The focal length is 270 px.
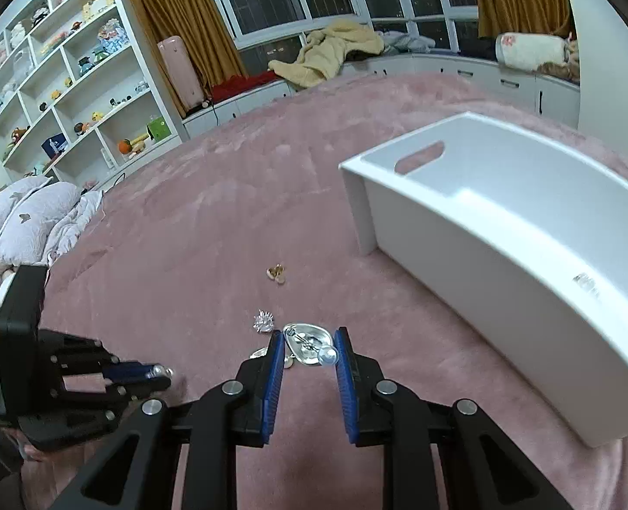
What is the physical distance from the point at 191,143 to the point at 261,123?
40.0 cm

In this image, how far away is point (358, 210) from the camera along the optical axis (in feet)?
0.762

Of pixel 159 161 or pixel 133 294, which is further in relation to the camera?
pixel 159 161

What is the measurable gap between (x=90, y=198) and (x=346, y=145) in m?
1.232

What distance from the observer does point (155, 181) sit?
756mm

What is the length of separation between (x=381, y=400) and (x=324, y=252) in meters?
0.206

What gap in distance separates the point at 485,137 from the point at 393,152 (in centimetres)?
12.0

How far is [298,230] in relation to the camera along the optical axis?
0.305m

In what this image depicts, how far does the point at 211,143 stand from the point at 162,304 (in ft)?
2.375

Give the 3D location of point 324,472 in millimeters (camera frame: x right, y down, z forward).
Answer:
(7, 138, 127)

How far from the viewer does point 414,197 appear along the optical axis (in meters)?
0.146

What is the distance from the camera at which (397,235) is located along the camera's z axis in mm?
208

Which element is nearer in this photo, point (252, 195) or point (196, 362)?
point (196, 362)

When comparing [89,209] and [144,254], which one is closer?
[144,254]

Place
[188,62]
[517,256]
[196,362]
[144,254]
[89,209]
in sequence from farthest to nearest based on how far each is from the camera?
[188,62]
[89,209]
[144,254]
[196,362]
[517,256]

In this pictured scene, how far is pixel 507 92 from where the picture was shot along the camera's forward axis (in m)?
1.019

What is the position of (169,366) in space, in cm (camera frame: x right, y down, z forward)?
(-15.0, 11.3, 22.7)

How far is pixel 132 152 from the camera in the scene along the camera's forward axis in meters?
1.109

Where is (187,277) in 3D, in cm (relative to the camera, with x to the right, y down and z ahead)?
(-15.9, 2.6, 30.6)

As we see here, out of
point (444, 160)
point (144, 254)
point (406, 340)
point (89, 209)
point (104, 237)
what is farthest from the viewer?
point (89, 209)

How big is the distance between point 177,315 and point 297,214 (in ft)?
0.617

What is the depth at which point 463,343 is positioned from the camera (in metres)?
0.166

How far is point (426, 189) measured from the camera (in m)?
0.148
